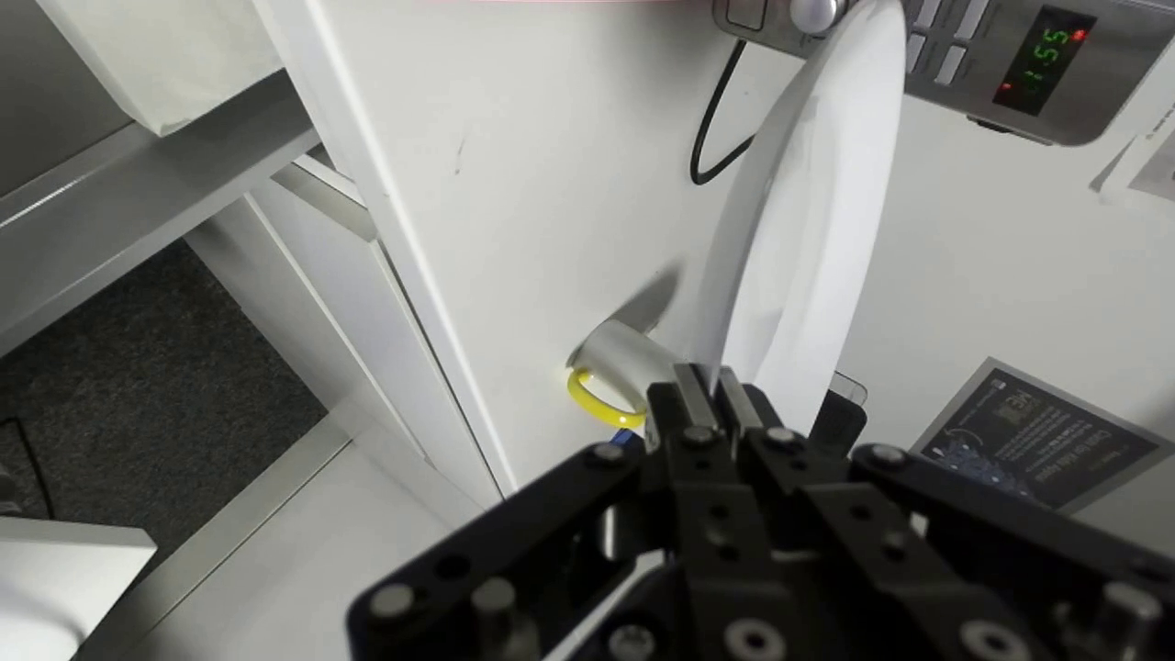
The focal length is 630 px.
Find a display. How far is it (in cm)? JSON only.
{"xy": [1046, 60], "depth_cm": 32.5}
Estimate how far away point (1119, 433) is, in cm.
83.2
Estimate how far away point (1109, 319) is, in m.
0.733
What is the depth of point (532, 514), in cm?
10.2
